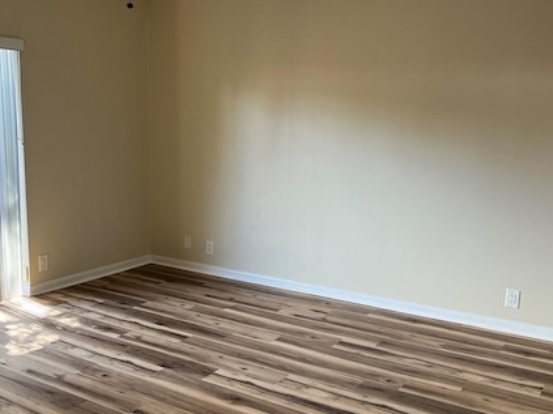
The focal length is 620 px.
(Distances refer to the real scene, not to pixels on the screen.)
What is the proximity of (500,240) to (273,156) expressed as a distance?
1.90 meters

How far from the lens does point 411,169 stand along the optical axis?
466 cm

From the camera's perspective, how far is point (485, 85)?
4366 millimetres

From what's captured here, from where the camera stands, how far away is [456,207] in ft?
14.9

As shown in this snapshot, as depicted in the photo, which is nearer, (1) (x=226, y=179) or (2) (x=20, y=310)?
(2) (x=20, y=310)

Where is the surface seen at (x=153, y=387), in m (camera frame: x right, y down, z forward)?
(-0.69, 1.01, 3.42)

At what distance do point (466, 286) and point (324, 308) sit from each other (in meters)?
1.05

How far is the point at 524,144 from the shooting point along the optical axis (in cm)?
427

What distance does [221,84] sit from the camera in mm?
5438

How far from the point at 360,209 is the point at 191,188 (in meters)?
1.68

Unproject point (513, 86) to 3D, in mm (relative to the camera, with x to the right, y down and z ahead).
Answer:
(1571, -800, 4282)

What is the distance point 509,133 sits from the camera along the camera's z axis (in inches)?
170

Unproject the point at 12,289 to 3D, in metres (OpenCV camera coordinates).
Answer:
(-2.11, 0.66, 4.81)

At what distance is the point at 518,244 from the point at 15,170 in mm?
3728

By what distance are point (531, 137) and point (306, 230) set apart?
1.83 metres

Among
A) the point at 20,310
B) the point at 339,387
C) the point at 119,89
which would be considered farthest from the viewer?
the point at 119,89

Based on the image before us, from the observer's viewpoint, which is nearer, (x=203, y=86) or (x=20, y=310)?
(x=20, y=310)

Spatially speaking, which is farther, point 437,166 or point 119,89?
point 119,89

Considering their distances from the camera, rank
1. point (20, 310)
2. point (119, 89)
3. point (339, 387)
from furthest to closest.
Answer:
1. point (119, 89)
2. point (20, 310)
3. point (339, 387)

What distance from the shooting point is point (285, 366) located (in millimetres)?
3762

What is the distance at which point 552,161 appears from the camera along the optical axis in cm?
420

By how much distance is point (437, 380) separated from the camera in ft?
12.0

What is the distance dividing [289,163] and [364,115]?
76 centimetres
